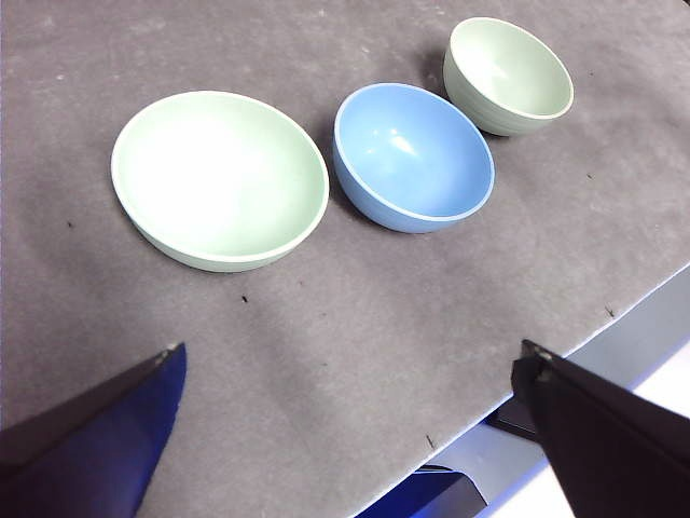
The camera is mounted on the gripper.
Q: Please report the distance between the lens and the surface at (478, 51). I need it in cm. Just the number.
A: 54.9
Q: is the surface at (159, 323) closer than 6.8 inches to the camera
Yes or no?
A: No.
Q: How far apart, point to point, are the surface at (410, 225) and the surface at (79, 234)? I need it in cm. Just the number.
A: 23.2
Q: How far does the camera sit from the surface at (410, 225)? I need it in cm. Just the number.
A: 37.1
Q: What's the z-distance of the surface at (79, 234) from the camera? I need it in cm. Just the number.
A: 33.4
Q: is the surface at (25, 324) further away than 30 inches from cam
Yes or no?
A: No.
